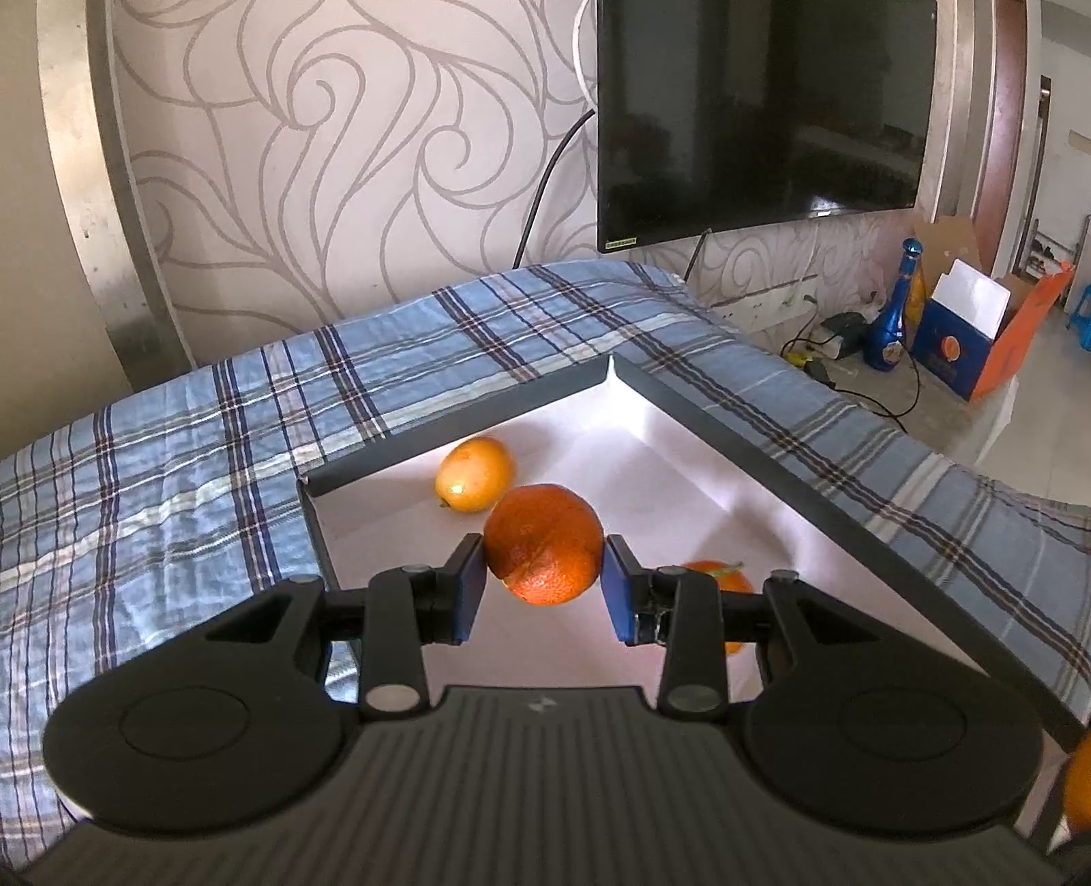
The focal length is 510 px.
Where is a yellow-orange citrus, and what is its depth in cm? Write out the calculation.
Pixel: (473, 475)
Endpoints: (445, 505), (504, 446)
Size in pixels = sqrt((504 - 445)**2 + (505 - 446)**2) = 83 px
True size ~ 3.7 cm
Depth = focal length * true size / size in pixels = 510 * 3.7 / 83 = 22.7 cm
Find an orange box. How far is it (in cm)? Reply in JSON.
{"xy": [975, 334], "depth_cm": 82.3}
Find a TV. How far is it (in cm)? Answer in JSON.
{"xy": [757, 115], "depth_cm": 52.3}
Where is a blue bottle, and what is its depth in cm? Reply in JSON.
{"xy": [890, 319], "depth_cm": 91.5}
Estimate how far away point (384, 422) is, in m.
0.29
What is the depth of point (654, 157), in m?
0.49
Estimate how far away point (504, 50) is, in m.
0.42
